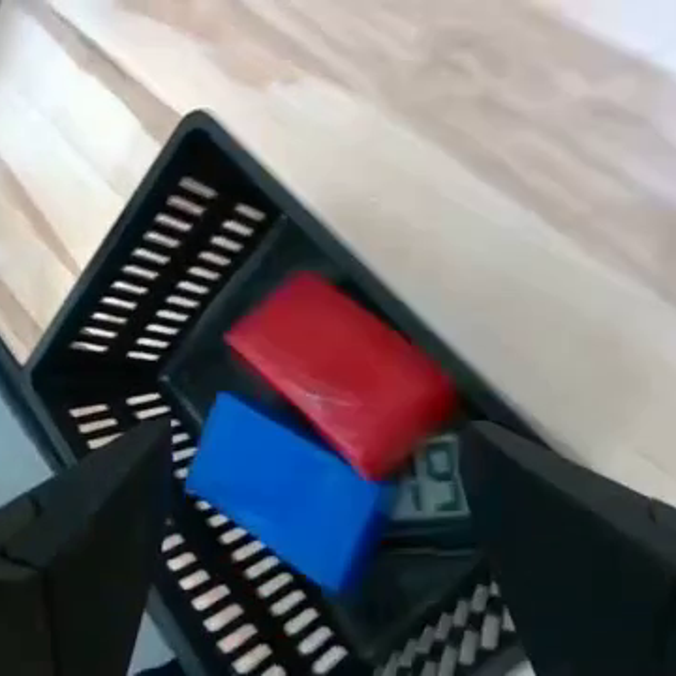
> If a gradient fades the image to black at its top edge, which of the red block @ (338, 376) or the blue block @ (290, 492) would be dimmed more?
the red block
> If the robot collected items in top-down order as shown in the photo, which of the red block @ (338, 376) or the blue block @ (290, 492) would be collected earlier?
the red block
